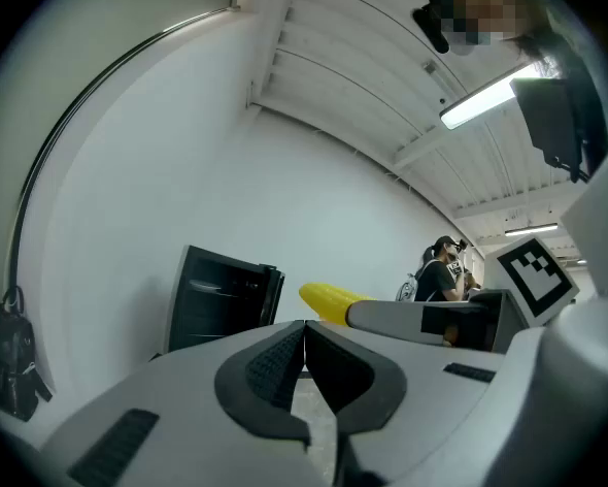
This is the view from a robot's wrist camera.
The point at [431, 238] vs the corn located at [328, 300]: is the first one nearer the camera? True or false?
Answer: false
Check the photo: how much farther is the point at [290, 263] than the point at [224, 345] (centimeters)?
Answer: 131 centimeters
Let me know whether the point at [432, 154] is farther from the camera than 96 centimeters. True or false?
Answer: true
Tell me which of the point at [426, 216] and the point at [322, 233] sits nearer to the lens.
Answer: the point at [322, 233]
Measure how far the point at [431, 238] and the corn located at [328, 300] are from each other. Answer in centimeters.
Answer: 283 centimeters
What's the camera's distance to the point at [281, 110] (centimeters)?
Answer: 142 centimeters
